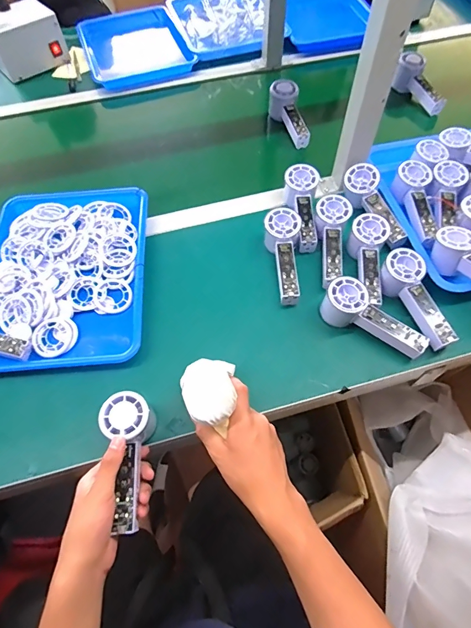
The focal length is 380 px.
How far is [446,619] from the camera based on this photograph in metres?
0.634

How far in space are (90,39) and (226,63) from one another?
1.431ft

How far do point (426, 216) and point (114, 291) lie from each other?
1.723 ft

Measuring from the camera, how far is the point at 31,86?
0.967 meters

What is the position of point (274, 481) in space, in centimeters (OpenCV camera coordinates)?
(4.2, 18.0, 41.3)

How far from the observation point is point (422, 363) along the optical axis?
541 mm

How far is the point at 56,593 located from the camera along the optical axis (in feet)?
1.192

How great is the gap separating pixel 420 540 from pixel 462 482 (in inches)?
7.99

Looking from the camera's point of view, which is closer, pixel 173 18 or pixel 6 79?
pixel 6 79

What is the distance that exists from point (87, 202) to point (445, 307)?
636mm

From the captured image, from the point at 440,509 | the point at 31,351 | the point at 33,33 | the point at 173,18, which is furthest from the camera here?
the point at 173,18

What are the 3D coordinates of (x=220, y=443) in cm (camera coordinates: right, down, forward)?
(-1.7, 14.8, 44.0)

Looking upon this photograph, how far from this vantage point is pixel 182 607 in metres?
0.526

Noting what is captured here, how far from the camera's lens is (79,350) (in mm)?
558

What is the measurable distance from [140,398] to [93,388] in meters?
0.111

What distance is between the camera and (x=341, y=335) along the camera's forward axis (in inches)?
22.60

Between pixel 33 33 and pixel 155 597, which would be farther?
pixel 33 33

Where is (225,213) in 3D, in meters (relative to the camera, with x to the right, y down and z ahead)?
(-0.018, -0.189, 0.719)

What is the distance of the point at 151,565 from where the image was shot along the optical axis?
59.7 centimetres

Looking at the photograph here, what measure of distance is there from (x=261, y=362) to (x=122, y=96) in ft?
2.528

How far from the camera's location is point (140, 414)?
1.487ft

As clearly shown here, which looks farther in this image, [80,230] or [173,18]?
[173,18]

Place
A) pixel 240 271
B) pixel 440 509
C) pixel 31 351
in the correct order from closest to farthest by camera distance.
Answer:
pixel 31 351 → pixel 240 271 → pixel 440 509
